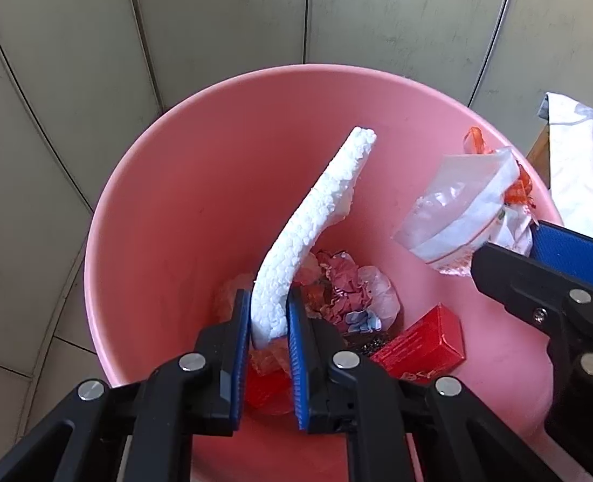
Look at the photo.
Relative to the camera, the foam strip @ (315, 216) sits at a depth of 4.8 inches.
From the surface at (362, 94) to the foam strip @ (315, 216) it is 4.5 inches.
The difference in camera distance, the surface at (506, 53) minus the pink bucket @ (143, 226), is 14.9 inches.
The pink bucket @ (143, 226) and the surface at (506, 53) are 29.8 inches apart.
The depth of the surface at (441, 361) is 7.0 inches.
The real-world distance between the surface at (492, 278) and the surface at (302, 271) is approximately 7.2 inches.
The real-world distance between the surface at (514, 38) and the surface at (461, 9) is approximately 5.5 inches.
